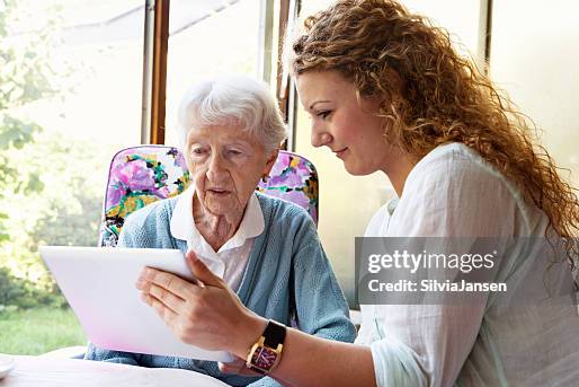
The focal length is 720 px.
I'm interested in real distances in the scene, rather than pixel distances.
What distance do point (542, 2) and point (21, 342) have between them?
2.72 metres

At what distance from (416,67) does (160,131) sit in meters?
1.58

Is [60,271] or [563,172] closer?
[60,271]

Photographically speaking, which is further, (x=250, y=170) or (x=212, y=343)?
(x=250, y=170)

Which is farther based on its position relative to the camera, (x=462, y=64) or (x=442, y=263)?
(x=462, y=64)

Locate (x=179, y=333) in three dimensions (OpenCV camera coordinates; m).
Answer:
(-0.16, 0.20, 1.05)

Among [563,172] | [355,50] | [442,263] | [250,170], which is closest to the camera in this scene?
[442,263]

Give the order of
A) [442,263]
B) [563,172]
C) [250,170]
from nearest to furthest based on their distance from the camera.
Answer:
[442,263] → [250,170] → [563,172]

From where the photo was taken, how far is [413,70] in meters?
1.18

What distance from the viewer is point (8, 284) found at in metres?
3.13

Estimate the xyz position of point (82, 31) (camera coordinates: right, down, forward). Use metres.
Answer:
(-0.92, -0.72, 3.22)

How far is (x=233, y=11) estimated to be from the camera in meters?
3.44

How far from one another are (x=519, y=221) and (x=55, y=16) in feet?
8.49

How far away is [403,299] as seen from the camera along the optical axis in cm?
100

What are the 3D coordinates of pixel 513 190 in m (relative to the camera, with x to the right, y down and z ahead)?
(0.32, 0.00, 1.03)

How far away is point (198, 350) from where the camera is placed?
1.13 m

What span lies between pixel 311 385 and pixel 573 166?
212 centimetres

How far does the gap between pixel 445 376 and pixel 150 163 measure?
3.87ft

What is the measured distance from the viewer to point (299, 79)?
4.17 feet

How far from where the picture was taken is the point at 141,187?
1.92 meters

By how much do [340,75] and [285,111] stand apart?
7.03 feet

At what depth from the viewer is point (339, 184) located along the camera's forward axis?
3.26 metres

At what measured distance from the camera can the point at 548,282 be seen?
41.8 inches
